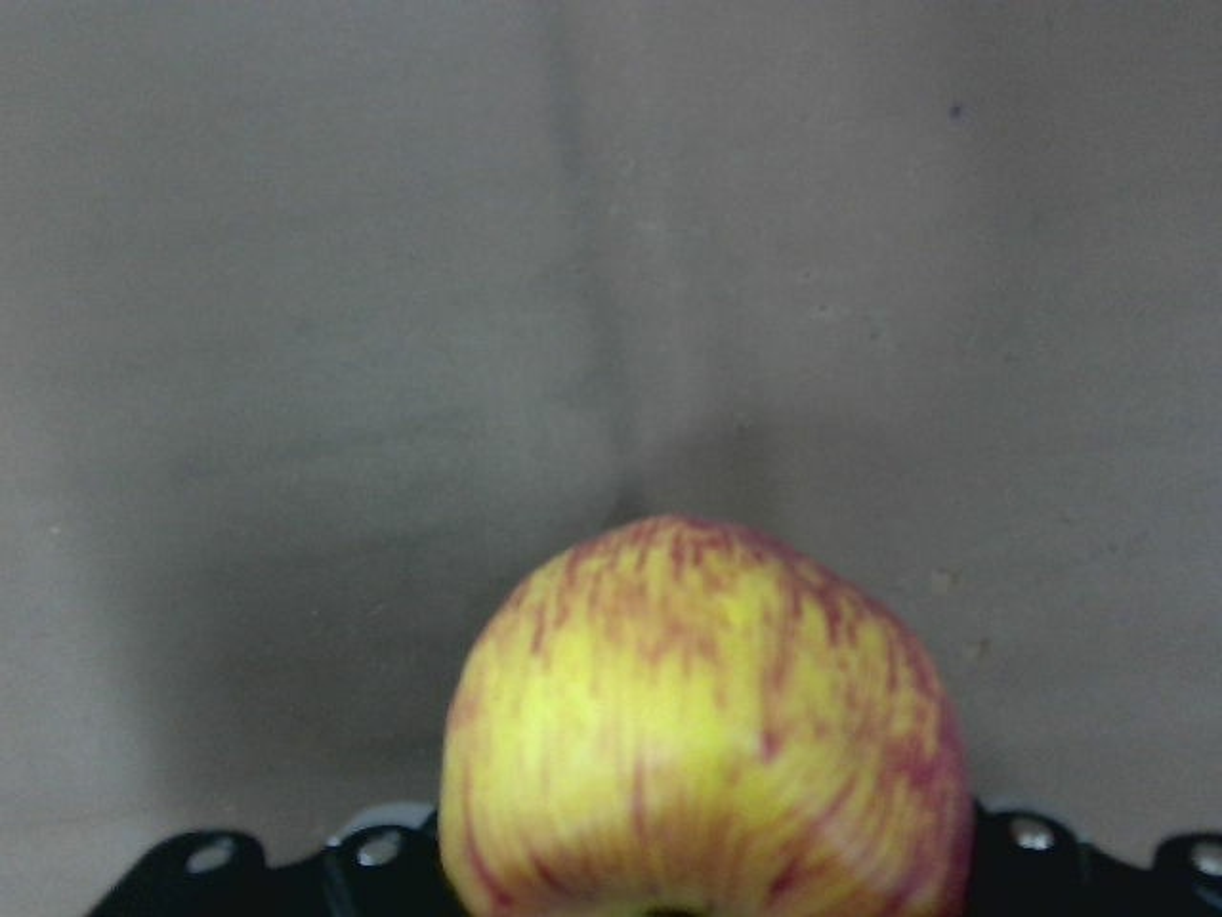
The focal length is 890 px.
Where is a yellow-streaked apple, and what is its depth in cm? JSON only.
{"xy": [694, 726], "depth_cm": 9.6}
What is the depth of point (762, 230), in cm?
14.6
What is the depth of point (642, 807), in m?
0.094
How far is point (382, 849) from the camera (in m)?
0.108
